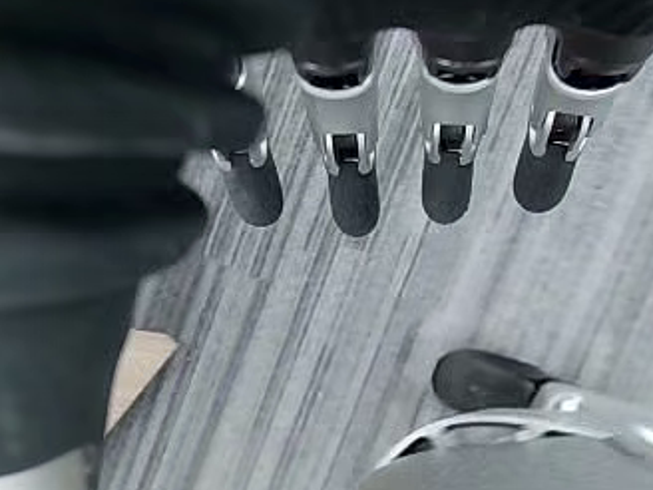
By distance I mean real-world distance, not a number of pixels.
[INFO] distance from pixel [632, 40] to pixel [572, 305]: 54.2cm
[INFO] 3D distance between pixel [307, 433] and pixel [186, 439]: 13.6cm
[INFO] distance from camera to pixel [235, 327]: 66.3cm
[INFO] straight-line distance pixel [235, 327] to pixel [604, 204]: 38.2cm
